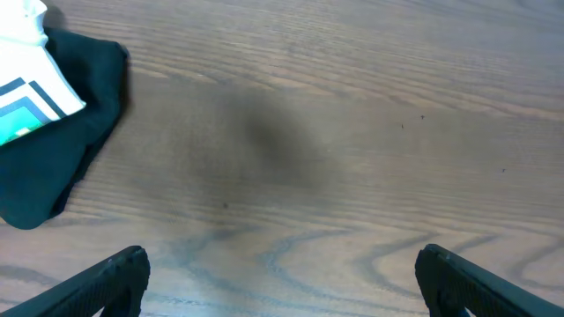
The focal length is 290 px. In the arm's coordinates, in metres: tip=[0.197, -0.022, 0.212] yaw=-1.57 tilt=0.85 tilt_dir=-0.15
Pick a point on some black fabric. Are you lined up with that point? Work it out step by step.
Black fabric: pixel (46, 158)
Where the gripper would land if lowered vertically: (246, 267)
Gap right in the image ~ -0.197 m
Gap up in the image ~ 0.094 m
Image right, in the arm's axes = (cos(yaw), sin(yaw)) = (cos(-1.57), sin(-1.57)) = (0.001, -1.000)
Image up, in the arm's axes = (-sin(yaw), cos(yaw)) = (1.000, 0.001)
Move = gap right * image right + gap up * image up = -0.197 * (0.001, -1.000) + 0.094 * (1.000, 0.001) = (0.094, 0.197) m
Target = tip + move = (0.197, -0.022) + (0.094, 0.197) = (0.291, 0.175) m
Length of the move = sqrt(0.094**2 + 0.197**2) = 0.218 m
Lined up (within 0.02 m)? 0.218 >= 0.02, so no
